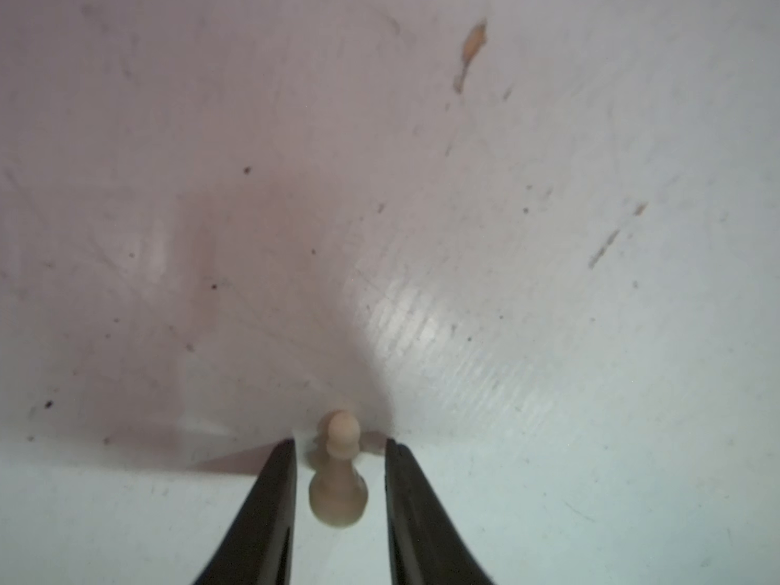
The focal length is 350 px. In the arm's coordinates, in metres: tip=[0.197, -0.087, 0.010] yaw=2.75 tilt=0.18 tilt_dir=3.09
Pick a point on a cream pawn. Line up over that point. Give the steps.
Cream pawn: pixel (337, 482)
Where the gripper would land: (338, 463)
Gap right in the picture ≈ -0.001 m
Gap up in the picture ≈ -0.005 m
Picture right, in the arm's axes = (cos(yaw), sin(yaw)) = (cos(2.75), sin(2.75)) = (-0.924, 0.382)
Picture up, in the arm's axes = (-sin(yaw), cos(yaw)) = (-0.382, -0.924)
Move = gap right · picture right + gap up · picture up = -0.001 · (-0.924, 0.382) + (-0.005) · (-0.382, -0.924) = (0.003, 0.004) m
Goal = tip + move = (0.197, -0.087) + (0.003, 0.004) = (0.200, -0.083) m
Distance to move = √(0.003² + 0.004²) = 0.005 m
Lined up already (within 0.02 m)? 0.005 < 0.02, so yes
